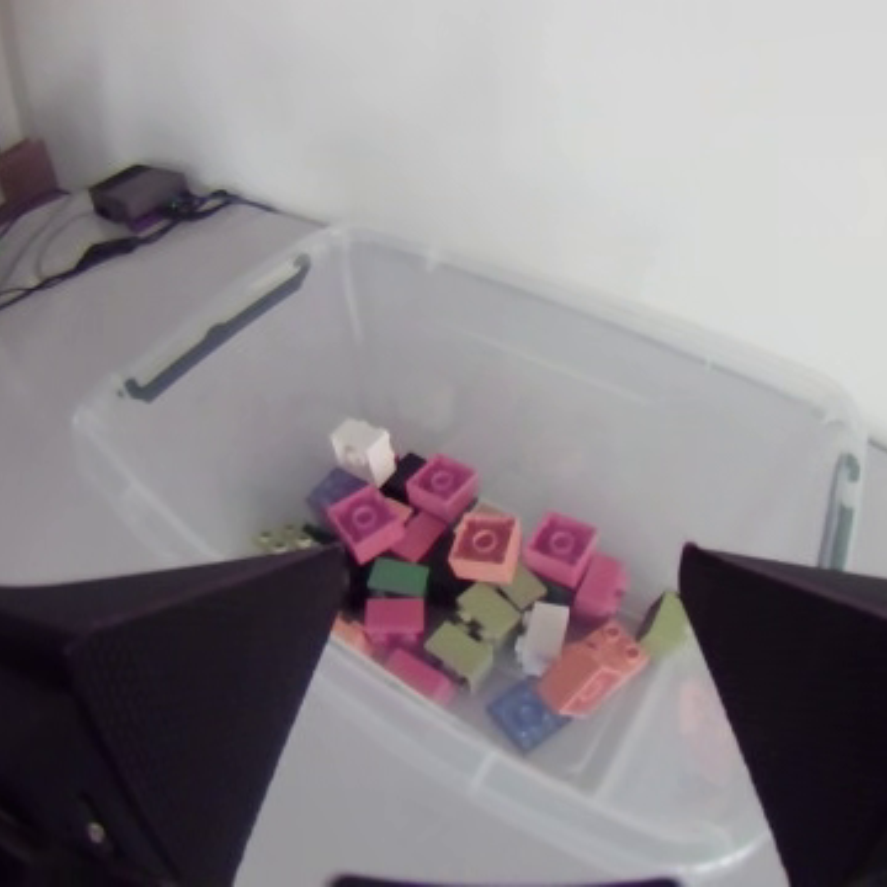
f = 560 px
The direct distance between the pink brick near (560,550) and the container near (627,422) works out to 8 centimeters.
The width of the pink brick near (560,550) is 3 centimeters.
